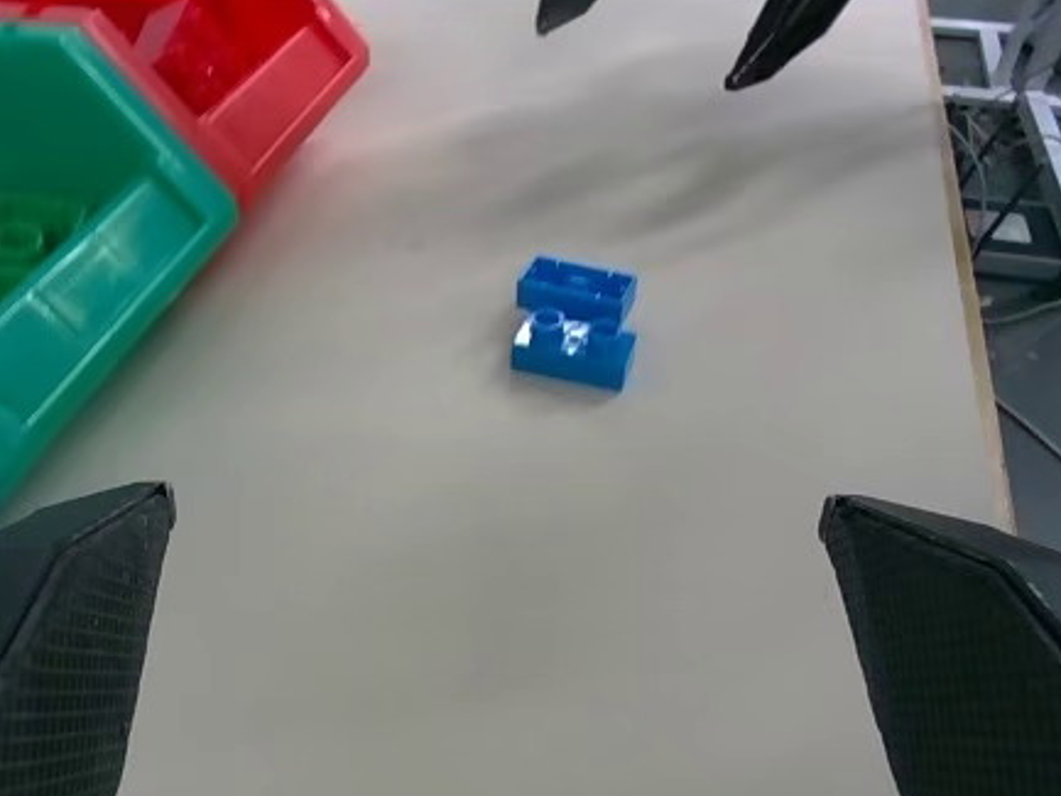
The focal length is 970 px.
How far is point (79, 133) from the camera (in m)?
0.260
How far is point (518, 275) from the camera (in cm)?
30.3
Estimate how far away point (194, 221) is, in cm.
26.0
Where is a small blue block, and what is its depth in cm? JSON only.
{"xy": [586, 292], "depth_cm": 27.0}
